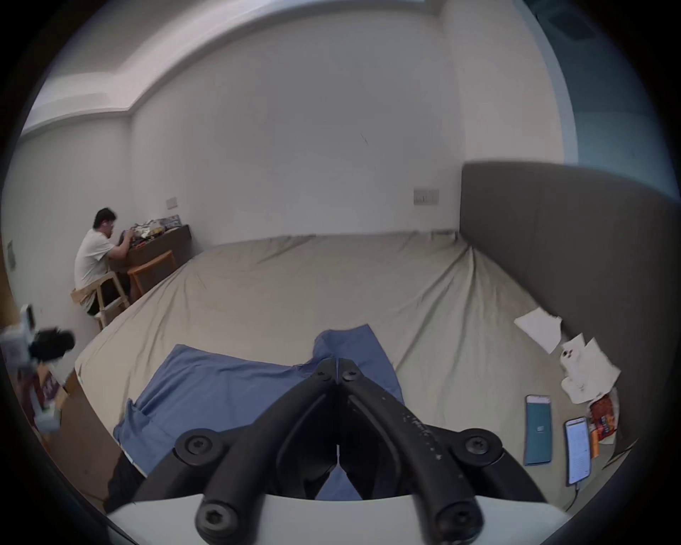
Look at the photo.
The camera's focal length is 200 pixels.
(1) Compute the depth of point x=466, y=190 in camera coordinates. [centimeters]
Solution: 102.1
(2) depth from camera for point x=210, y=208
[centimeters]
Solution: 141.2
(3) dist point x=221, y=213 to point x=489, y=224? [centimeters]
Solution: 184.5
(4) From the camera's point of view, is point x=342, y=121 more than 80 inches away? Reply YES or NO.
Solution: NO
